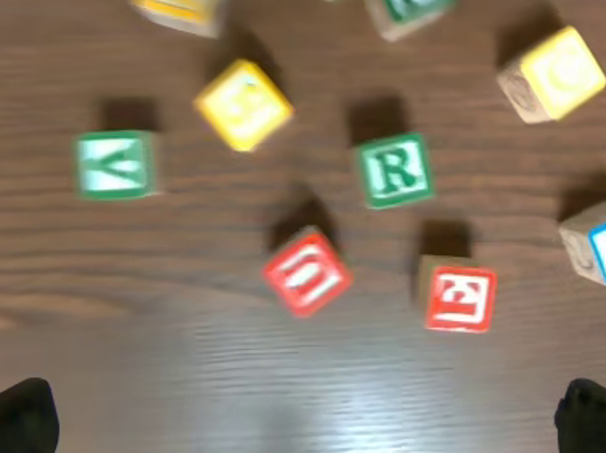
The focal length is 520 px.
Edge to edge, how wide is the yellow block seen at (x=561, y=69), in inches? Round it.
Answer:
Approximately 1 inch
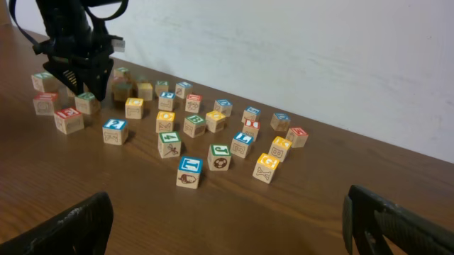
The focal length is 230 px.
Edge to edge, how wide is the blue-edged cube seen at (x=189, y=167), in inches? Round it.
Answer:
Approximately 1 inch
